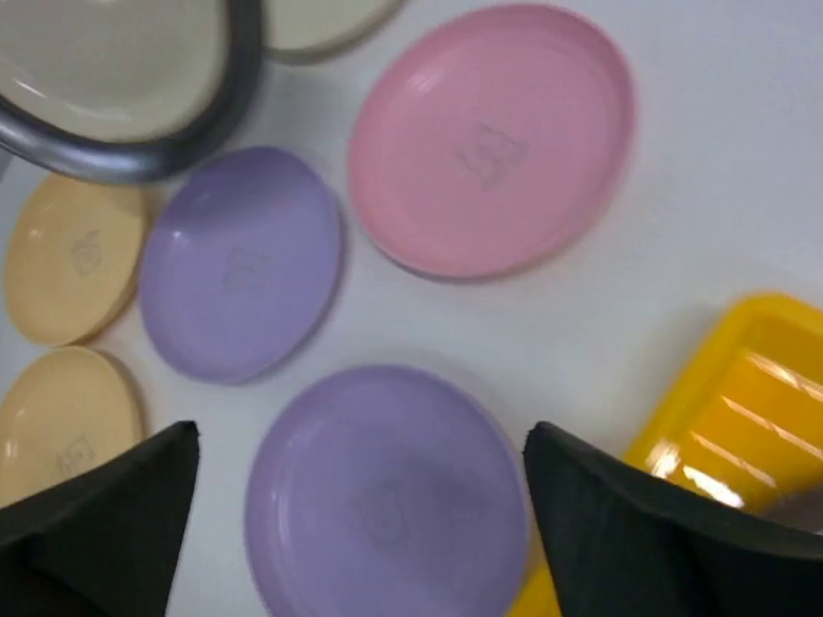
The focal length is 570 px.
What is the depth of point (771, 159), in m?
0.324
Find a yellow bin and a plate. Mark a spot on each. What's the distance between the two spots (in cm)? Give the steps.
Yellow bin: pixel (734, 433), depth ≈ 30.0 cm
Plate: pixel (495, 133), depth ≈ 39.9 cm
Offset across the image ≈ 22.5 cm
Depth offset = 39.9 - 30.0 = 9.9 cm
Distance = sqrt(offset across the image^2 + depth offset^2) = sqrt(22.5^2 + 9.9^2) = 24.6 cm
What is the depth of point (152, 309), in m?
0.496
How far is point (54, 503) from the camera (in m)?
0.091
